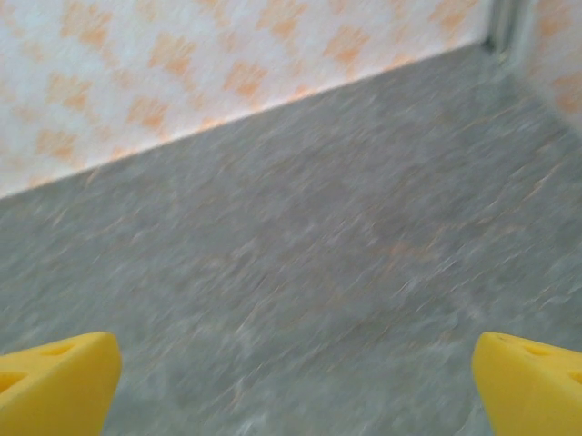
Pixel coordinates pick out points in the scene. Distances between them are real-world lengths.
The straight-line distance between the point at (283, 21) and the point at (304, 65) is 6.4 centimeters.
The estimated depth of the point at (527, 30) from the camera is 43.7 centimeters.
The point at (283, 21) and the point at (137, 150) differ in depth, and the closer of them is the point at (283, 21).
